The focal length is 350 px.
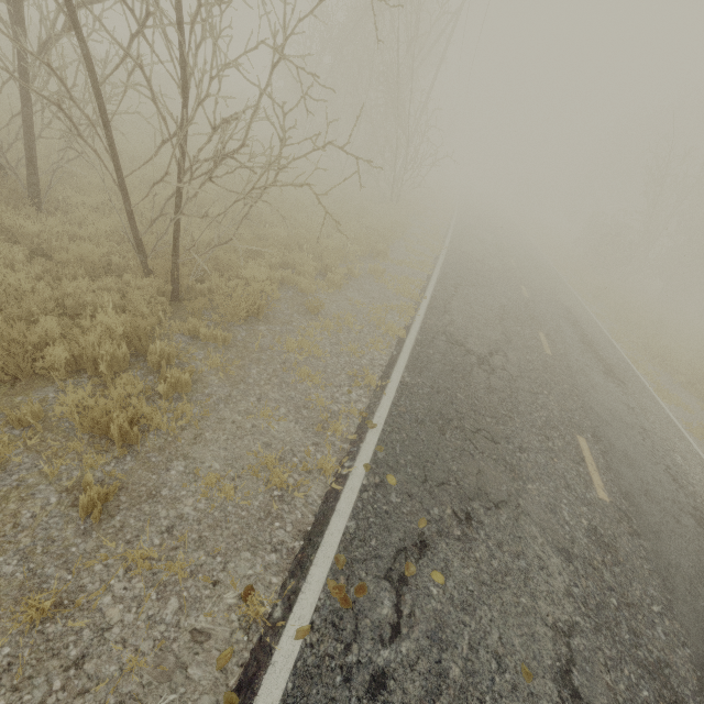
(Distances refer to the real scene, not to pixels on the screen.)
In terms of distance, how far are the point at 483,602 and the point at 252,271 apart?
6384 millimetres

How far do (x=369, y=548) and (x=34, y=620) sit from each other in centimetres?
270

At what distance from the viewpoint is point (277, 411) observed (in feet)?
15.6

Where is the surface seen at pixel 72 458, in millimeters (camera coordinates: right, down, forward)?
(-2799, 1061, 3520)

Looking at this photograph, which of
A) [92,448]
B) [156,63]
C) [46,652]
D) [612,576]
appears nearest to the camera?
[46,652]

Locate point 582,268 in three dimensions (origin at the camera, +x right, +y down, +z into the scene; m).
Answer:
(16.14, -5.82, 24.66)

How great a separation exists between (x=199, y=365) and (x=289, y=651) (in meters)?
3.65

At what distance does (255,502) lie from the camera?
12.5ft

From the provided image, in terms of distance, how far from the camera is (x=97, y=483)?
3.41 meters

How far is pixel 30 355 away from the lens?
434 cm

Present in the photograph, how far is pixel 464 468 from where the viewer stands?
16.4 feet

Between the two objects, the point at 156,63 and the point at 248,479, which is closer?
the point at 248,479

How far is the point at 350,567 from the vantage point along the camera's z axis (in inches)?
135

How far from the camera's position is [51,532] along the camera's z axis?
9.78 feet

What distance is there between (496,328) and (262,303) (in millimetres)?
6678

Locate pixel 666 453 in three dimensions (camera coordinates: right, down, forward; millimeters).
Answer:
(6639, 2151, 7441)

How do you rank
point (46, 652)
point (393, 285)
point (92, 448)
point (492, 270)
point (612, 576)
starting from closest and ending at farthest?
point (46, 652) < point (92, 448) < point (612, 576) < point (393, 285) < point (492, 270)

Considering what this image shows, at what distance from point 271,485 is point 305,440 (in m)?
0.85

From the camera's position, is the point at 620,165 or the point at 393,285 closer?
the point at 393,285

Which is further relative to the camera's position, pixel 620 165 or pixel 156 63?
pixel 620 165

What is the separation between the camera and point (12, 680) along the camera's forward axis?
90.4 inches
